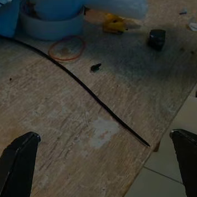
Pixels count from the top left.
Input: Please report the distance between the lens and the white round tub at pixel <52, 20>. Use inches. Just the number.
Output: 10.0
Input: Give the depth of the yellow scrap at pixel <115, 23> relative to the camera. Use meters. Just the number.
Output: 0.292
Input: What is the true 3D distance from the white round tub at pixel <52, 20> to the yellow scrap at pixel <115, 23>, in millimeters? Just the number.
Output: 83
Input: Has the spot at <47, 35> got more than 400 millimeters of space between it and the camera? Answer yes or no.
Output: no
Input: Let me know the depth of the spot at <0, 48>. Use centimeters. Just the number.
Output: 24.0
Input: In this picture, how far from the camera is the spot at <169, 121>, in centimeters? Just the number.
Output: 20.1
